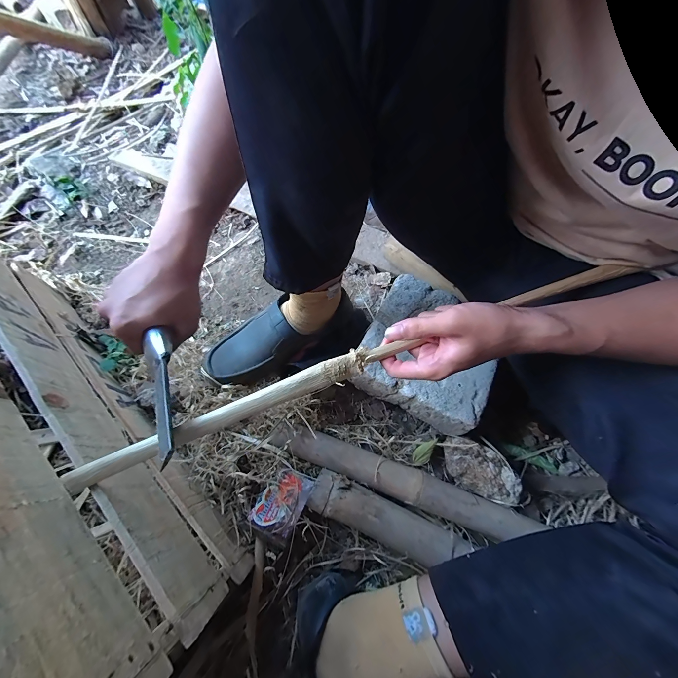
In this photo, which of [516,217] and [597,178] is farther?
[516,217]

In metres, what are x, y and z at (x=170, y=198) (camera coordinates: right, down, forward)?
(-0.172, -0.144, 0.293)

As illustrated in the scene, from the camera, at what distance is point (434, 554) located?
37.5cm

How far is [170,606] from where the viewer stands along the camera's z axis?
215 mm

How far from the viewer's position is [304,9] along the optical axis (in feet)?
0.424

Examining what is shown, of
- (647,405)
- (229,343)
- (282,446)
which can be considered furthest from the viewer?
(229,343)

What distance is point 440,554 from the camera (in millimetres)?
374

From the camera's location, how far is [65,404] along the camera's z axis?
0.961 ft

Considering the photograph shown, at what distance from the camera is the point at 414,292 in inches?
18.32

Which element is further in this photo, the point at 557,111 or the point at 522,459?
the point at 522,459

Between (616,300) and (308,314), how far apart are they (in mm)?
347

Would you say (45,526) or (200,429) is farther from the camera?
(200,429)

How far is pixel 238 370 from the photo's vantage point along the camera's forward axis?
0.455 meters

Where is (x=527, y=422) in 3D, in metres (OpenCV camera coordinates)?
(0.320, 0.142, 0.485)

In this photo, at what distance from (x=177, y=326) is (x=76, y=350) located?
24.6 cm

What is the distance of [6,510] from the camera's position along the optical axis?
0.545 feet

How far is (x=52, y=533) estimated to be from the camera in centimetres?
17.9

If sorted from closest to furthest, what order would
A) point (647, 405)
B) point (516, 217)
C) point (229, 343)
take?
point (647, 405), point (516, 217), point (229, 343)

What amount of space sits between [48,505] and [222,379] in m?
0.265

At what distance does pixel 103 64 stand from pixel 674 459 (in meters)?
1.455

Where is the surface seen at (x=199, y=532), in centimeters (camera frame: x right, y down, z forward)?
(-16.3, 22.5, 33.3)

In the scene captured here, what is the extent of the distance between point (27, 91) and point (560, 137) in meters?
1.299

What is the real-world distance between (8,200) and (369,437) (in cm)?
91.6
